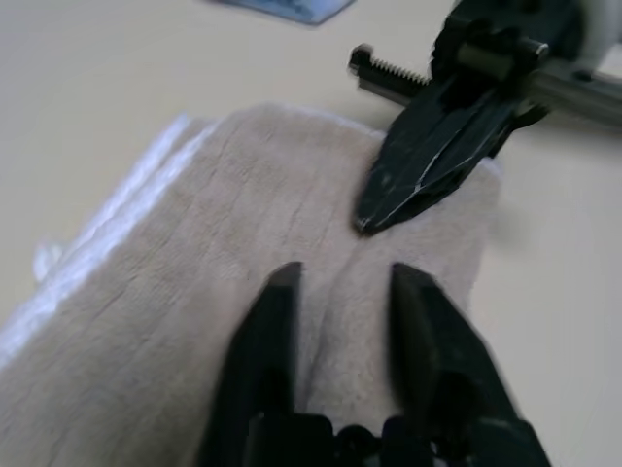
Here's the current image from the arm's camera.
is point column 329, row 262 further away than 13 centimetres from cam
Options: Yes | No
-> Yes
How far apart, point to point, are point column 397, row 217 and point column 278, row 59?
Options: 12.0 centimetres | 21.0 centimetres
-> 21.0 centimetres
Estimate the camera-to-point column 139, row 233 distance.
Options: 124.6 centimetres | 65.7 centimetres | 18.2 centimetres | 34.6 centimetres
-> 18.2 centimetres
